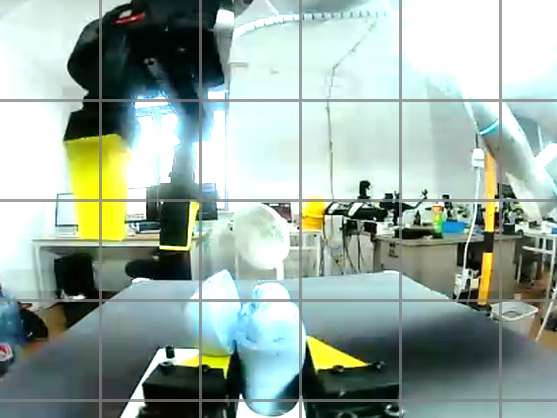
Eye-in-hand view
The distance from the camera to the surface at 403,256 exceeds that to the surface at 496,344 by 123 centimeters.
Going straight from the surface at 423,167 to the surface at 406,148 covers 28 centimeters.
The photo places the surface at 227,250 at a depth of 265 centimeters.
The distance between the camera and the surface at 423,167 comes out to 280 centimeters.
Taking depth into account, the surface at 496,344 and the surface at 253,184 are 263 centimeters apart.
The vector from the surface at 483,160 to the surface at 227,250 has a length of 227 centimeters.
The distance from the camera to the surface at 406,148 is 280 centimeters.
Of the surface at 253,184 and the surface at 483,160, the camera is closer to the surface at 483,160.
